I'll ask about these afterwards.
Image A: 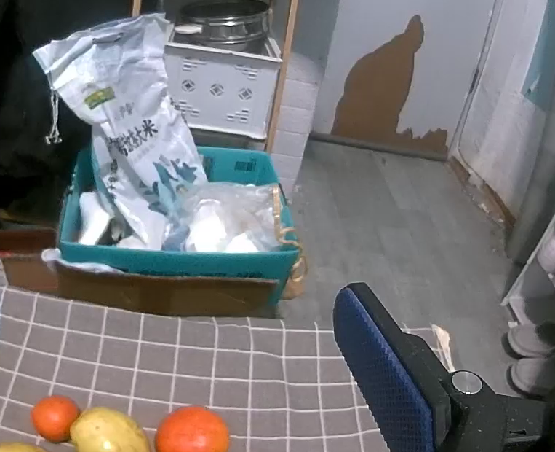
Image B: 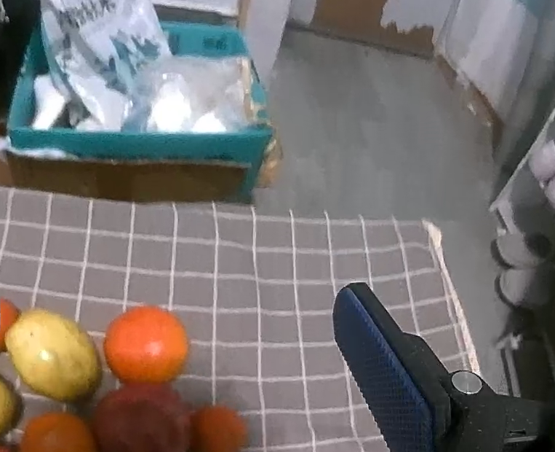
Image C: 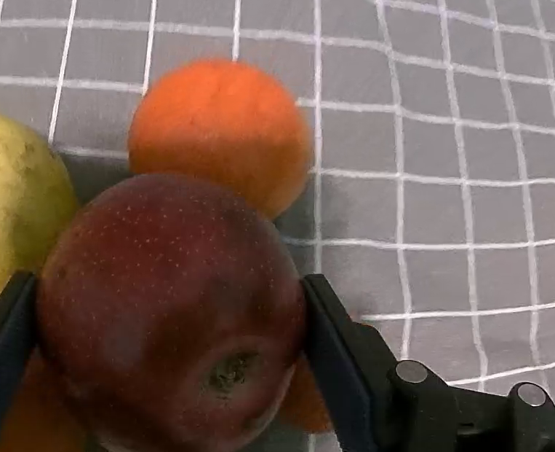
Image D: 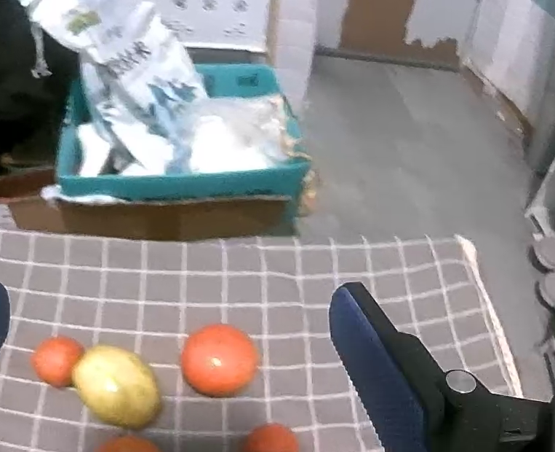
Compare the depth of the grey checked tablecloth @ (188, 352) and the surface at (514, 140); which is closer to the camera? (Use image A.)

the grey checked tablecloth @ (188, 352)

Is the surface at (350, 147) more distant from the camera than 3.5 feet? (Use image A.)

yes

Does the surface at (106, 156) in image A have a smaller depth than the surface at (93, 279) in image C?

no

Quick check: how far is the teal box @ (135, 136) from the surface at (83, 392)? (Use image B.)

1.1 feet

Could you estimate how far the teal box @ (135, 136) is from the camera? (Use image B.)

1.7 feet

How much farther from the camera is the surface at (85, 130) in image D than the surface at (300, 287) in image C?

1.8 feet

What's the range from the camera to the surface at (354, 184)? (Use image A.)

5.3 feet

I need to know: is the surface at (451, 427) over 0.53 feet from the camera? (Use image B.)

no

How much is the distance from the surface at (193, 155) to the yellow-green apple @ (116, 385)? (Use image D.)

1.2 feet

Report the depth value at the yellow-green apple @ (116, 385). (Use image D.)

1.0 feet

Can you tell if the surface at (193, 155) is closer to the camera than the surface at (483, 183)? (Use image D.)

yes

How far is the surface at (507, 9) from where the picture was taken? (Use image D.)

4.8 feet

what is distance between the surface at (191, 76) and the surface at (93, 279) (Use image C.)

0.3 feet

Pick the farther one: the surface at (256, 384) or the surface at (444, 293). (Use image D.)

the surface at (444, 293)

